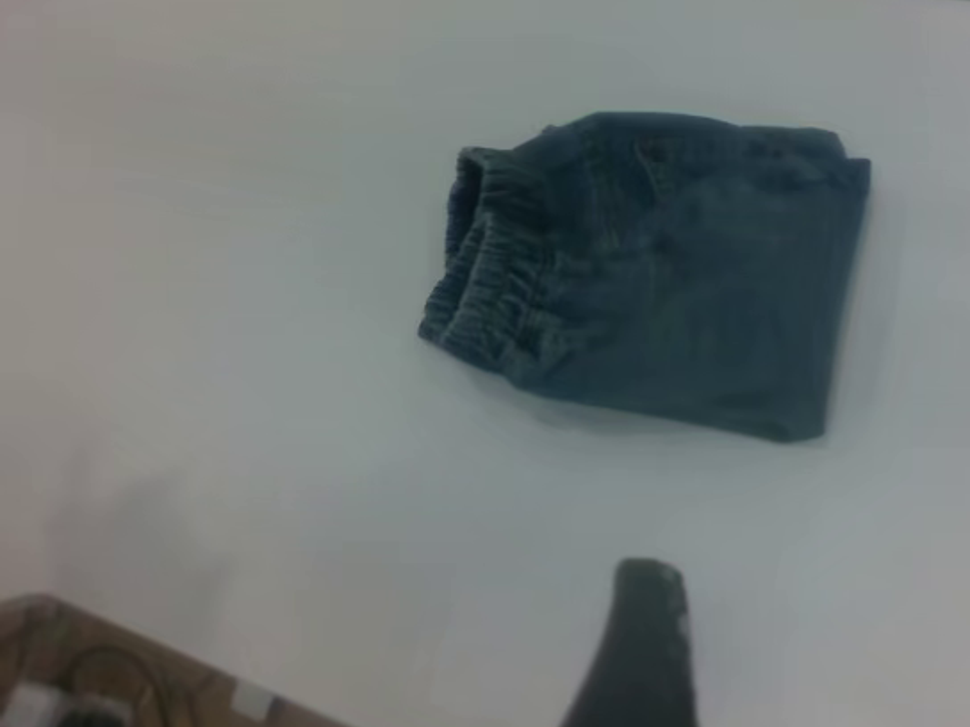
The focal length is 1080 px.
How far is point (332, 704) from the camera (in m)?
0.619
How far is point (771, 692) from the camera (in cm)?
55.8
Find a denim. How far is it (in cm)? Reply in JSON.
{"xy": [651, 262], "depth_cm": 65.8}
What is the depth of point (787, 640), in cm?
56.8
